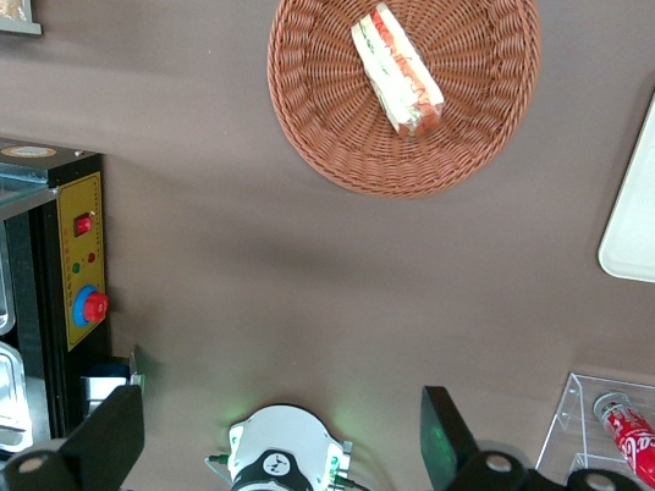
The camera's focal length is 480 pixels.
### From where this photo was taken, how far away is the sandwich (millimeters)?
488 mm

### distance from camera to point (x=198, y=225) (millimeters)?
666 mm

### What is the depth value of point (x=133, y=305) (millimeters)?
725 mm

